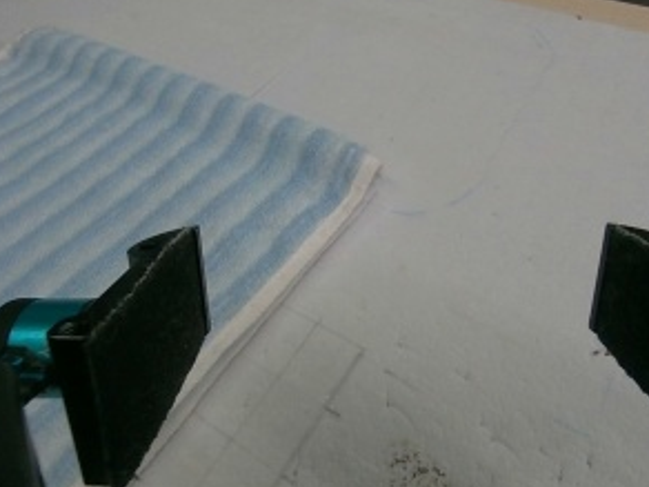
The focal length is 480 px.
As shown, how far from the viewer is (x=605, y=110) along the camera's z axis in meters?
0.235

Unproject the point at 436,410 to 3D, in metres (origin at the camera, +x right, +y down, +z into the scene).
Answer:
(0.036, 0.053, 0.153)

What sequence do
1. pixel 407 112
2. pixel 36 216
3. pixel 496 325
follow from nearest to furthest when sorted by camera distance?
1. pixel 496 325
2. pixel 36 216
3. pixel 407 112

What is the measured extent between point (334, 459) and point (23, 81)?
0.961ft

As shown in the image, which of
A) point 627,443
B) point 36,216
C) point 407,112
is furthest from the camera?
point 407,112

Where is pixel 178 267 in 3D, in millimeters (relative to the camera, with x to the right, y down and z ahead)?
(-27, 5, 92)

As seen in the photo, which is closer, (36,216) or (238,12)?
(36,216)

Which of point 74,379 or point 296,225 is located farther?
point 296,225

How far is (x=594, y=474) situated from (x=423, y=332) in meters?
0.065

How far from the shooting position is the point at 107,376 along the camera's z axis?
67 millimetres

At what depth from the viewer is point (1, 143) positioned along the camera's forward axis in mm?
262

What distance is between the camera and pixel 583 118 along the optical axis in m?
0.232

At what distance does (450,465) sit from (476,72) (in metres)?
0.208

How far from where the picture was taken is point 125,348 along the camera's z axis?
0.235 ft

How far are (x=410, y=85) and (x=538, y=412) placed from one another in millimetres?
181

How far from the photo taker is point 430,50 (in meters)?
0.282

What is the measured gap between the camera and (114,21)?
34.2 cm

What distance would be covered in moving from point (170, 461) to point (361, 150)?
0.142 m

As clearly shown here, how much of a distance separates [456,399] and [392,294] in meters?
0.044

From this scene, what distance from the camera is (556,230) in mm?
192

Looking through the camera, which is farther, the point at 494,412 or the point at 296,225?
the point at 296,225

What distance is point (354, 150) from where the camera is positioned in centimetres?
22.0

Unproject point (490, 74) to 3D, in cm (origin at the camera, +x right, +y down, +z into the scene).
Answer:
(9.2, -9.4, 26.1)
